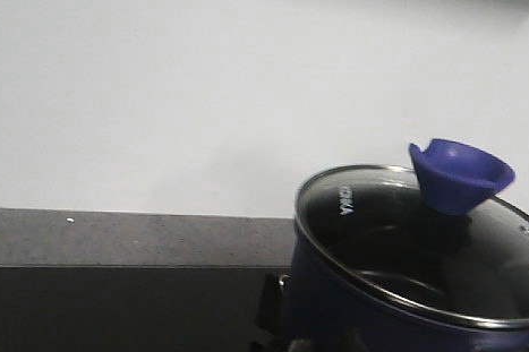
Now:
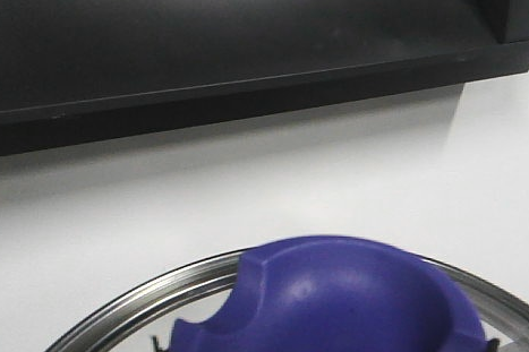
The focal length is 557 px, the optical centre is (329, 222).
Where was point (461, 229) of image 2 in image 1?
[508, 107]
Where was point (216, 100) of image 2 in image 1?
out of view
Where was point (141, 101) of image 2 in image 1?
out of view
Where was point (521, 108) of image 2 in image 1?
out of view
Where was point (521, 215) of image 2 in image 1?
out of view
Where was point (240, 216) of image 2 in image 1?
[344, 17]
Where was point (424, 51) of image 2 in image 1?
out of view
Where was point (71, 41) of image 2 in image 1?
out of view
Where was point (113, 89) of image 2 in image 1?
out of view
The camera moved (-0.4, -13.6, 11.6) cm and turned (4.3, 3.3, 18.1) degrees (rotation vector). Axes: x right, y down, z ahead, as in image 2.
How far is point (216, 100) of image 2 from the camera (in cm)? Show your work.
In image 1: out of view, so can't triangulate
Depth ≈ 30.5 cm
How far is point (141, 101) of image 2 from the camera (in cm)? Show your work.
In image 1: out of view, so can't triangulate
Depth ≈ 28.5 cm
